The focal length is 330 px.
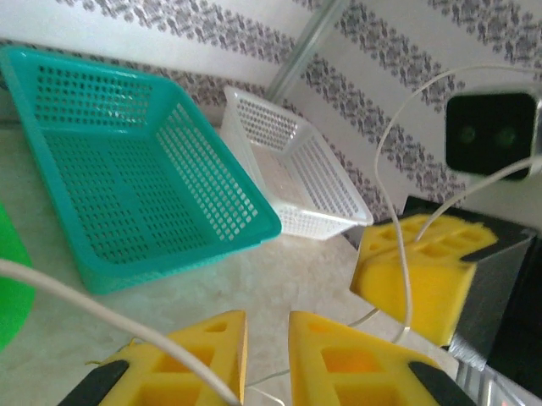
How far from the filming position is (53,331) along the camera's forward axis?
318 mm

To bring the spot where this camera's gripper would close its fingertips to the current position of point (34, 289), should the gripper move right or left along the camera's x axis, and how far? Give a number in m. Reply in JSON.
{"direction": "left", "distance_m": 0.172}

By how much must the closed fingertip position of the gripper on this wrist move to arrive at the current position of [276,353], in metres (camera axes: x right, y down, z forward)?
(0.014, 0.161, 0.345)

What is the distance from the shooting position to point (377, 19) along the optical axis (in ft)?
2.289

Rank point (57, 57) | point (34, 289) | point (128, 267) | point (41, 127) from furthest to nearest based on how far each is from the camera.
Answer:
point (41, 127) > point (57, 57) > point (128, 267) > point (34, 289)

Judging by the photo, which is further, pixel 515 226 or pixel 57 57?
pixel 57 57

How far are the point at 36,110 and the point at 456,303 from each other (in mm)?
542

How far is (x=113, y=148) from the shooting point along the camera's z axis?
530mm

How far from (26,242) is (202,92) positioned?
18.50 inches

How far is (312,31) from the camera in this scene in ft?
2.496

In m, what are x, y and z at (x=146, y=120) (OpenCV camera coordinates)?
(-0.207, -0.149, 0.581)

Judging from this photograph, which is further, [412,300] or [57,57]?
[57,57]

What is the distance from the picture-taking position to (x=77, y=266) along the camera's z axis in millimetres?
373

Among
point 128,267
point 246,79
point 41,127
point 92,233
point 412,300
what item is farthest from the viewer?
point 246,79

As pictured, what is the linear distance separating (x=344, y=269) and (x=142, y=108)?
477 mm

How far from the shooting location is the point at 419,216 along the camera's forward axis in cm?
16.5

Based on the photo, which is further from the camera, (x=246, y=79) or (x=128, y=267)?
(x=246, y=79)

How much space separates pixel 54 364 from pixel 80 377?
2.6 centimetres

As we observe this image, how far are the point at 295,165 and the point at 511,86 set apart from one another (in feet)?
2.179

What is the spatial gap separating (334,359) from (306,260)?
551 millimetres

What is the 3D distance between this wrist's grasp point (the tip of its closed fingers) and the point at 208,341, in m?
0.025

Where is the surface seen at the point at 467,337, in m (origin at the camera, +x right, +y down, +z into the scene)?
(0.078, 0.051, 0.127)

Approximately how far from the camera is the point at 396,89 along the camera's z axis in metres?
0.703

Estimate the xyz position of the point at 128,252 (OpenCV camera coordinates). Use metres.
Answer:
(-0.172, 0.059, 0.418)

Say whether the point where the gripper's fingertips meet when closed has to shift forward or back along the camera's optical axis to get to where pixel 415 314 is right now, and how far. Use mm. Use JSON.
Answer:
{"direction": "forward", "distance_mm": 28}

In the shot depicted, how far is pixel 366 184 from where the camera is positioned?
0.780 m

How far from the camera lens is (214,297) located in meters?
0.448
